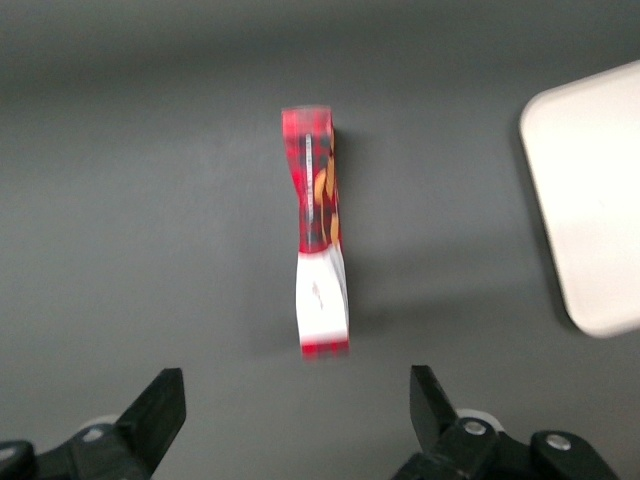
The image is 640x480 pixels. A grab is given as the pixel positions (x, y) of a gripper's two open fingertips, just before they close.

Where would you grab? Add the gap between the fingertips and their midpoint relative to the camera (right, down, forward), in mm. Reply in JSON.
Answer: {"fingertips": [[288, 238], [345, 233]], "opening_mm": 51, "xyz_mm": [-5, -9, 345]}

